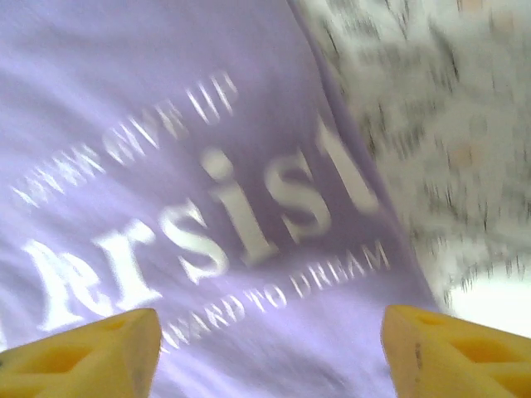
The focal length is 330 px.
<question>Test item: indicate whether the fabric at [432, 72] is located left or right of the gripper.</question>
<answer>right</answer>
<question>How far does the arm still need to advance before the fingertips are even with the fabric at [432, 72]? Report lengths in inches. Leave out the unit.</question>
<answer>3.1</answer>
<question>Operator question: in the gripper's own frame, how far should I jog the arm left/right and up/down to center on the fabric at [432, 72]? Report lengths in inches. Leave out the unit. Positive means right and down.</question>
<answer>2.8, -2.5</answer>
